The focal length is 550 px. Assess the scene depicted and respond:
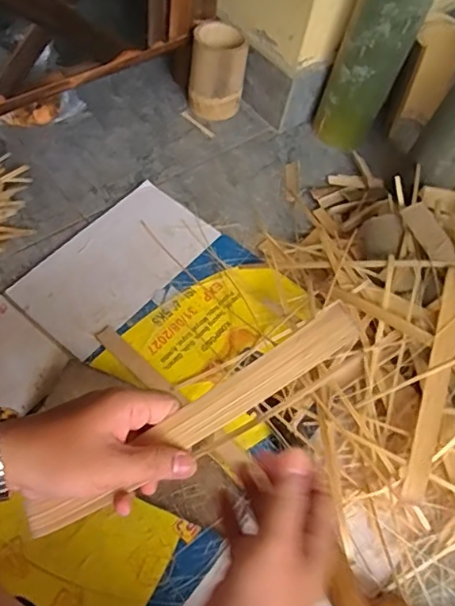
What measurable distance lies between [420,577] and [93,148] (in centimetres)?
71.6

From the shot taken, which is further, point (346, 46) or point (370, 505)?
point (346, 46)

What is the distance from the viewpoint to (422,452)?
1.942ft

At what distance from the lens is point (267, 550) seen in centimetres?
33.0

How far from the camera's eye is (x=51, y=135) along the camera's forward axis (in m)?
0.854

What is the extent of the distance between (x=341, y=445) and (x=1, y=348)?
1.363 ft

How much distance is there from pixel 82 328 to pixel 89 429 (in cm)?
33.1

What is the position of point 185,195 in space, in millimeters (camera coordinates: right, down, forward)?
(-67, -163, 828)

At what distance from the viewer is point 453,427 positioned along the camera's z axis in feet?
1.979

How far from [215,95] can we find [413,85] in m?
0.314

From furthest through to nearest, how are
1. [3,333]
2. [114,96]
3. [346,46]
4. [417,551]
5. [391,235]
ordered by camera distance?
[114,96], [346,46], [391,235], [3,333], [417,551]

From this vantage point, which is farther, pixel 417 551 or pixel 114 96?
pixel 114 96

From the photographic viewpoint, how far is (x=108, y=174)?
2.704 ft

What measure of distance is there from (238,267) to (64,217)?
260mm

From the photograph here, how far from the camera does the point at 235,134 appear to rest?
3.004 feet

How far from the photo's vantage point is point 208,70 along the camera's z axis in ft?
2.834

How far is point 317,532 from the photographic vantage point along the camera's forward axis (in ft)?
1.216

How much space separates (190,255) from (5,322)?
10.29 inches

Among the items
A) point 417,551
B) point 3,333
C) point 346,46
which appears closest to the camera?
point 417,551

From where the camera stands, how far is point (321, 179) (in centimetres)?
87.9

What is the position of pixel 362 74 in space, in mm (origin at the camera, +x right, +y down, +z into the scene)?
(189, -331, 822)

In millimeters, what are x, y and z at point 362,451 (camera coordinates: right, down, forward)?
(143, 162, 625)

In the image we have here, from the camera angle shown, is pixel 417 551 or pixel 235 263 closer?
pixel 417 551
